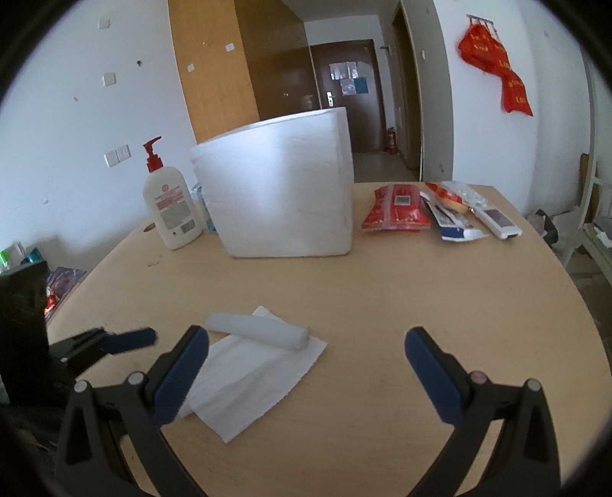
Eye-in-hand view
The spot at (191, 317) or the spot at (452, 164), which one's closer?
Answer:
The spot at (191, 317)
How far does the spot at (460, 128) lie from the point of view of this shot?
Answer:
102.0cm
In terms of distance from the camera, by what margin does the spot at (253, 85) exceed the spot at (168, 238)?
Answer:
88.8cm
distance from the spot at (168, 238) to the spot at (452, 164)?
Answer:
155.1cm
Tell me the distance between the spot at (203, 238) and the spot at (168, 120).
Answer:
149.7cm
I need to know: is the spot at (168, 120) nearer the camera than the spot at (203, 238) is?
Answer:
No
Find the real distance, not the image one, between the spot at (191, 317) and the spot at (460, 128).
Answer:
157.2cm
